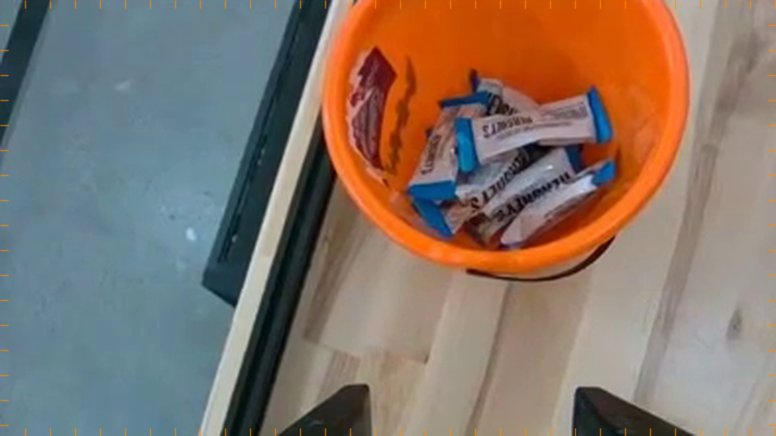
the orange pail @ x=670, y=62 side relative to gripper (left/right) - right
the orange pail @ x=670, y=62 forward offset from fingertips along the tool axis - 0.207 m
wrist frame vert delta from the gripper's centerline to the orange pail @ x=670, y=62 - 0.060 m up
